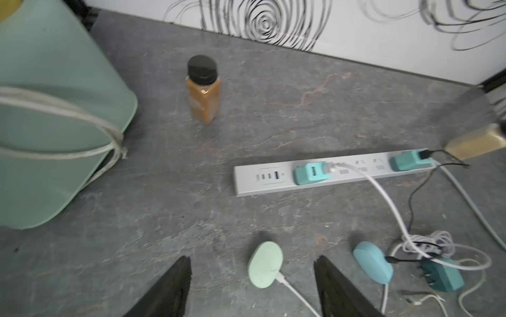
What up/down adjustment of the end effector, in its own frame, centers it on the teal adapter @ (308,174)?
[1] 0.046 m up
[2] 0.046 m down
[2]
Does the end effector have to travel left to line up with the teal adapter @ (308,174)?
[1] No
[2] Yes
[1]
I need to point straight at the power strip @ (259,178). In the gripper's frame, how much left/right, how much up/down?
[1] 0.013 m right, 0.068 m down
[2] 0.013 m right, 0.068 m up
[1]
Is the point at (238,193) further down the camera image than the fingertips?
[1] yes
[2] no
[2]
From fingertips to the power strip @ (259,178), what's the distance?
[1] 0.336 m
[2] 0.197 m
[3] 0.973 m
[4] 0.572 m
[2]
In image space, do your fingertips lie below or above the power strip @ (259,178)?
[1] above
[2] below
[2]
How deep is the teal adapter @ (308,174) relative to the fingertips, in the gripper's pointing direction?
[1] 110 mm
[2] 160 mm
[2]
